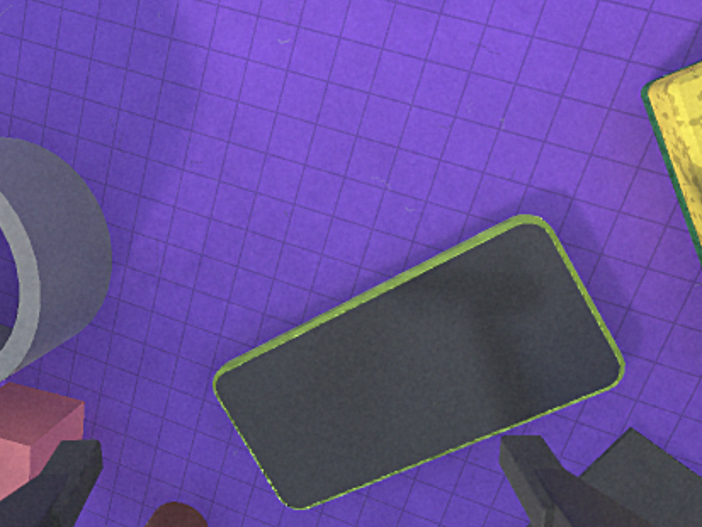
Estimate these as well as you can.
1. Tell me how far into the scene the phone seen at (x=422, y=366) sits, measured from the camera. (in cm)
22.4 cm
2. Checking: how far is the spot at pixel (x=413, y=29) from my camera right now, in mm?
204 mm
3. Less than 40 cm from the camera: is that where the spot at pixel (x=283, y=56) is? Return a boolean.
true
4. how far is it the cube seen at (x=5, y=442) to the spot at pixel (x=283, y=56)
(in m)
0.180 m
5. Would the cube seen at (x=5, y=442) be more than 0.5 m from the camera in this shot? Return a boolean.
false
